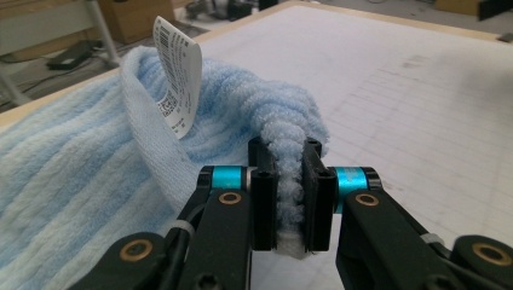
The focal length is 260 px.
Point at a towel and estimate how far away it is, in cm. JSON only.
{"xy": [101, 168], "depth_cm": 16.1}
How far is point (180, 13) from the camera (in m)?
2.439
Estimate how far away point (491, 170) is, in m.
0.212
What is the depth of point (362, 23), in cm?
48.1
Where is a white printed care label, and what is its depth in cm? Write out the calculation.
Pixel: (178, 50)
Endpoints: (176, 29), (182, 135)
Apparent size = √((182 - 176)² + (135 - 29)²) = 106 px
Physical size ≈ 6.7 cm
Distance from the camera = focal length × physical size / apparent size = 260 × 6.7 / 106 = 16.4 cm
